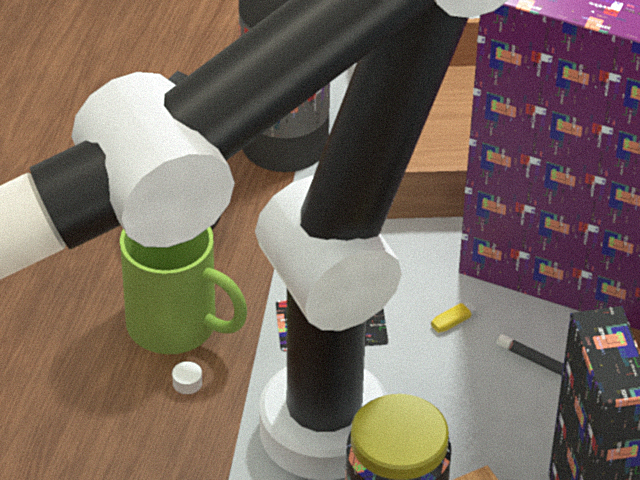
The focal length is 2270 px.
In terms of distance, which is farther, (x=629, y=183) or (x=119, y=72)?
(x=119, y=72)

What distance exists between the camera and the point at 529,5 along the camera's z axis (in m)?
1.635

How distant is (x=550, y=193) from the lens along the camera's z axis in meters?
1.745

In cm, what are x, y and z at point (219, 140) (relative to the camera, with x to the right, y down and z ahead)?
(-6.1, -6.1, 138.9)

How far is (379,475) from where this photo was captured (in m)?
1.526

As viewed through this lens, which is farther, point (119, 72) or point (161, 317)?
point (119, 72)

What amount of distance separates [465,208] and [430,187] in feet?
0.260

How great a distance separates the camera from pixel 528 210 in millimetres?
1768

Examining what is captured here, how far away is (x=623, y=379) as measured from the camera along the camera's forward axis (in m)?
1.533

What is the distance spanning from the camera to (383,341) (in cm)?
179.6

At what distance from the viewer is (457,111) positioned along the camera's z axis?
6.497 feet

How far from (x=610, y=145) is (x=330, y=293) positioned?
0.883ft

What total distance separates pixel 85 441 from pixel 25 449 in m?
0.046

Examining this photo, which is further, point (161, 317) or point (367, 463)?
point (161, 317)

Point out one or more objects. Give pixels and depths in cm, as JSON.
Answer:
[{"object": "mug", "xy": [175, 296], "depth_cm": 173.9}, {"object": "jar", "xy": [398, 441], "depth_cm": 153.0}]

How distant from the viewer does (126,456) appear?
5.624 ft

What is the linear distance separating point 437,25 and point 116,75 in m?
0.624

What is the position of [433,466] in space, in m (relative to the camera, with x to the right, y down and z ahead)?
(0.076, 0.152, 1.527)
